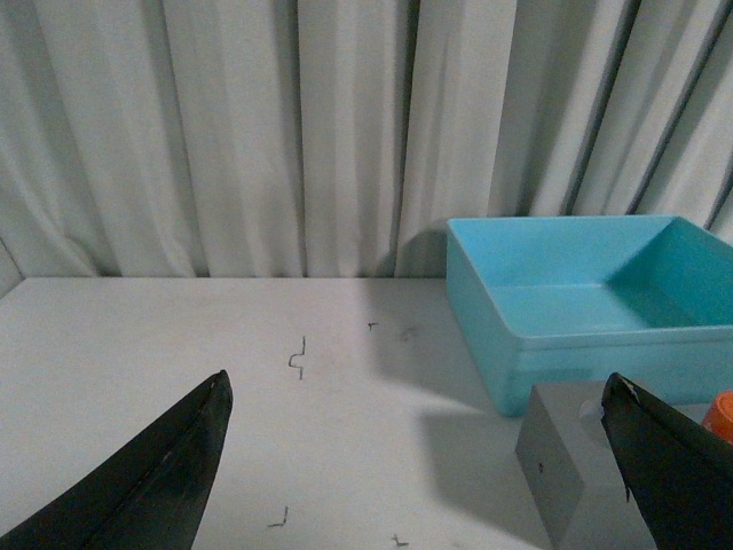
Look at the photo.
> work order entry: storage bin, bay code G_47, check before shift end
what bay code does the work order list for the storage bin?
G_47
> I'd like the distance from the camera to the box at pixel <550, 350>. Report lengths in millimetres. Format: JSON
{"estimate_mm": 373}
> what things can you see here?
a blue bin, a grey block, something round and orange, a pale table, curtains and two black gripper fingers
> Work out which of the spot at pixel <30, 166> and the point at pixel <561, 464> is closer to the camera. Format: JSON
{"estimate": "point at pixel <561, 464>"}
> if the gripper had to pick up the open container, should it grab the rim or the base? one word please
rim
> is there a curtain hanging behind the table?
yes, there is
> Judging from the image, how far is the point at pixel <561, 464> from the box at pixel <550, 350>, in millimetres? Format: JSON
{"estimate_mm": 96}
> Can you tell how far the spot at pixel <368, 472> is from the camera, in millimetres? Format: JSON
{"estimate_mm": 376}
